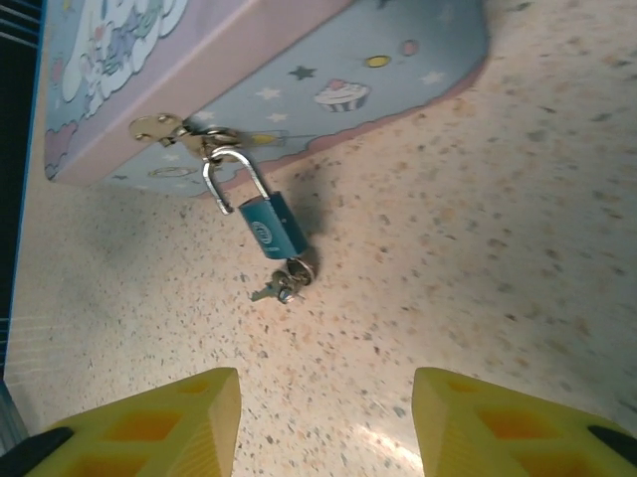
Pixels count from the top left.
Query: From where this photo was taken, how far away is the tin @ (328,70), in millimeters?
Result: That's 103 mm.
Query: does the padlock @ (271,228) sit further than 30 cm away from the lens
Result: No
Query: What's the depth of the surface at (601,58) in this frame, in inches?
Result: Estimated at 3.9 in.
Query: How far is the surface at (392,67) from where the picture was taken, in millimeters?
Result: Maybe 104 mm.
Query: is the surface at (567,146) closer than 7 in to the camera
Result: Yes
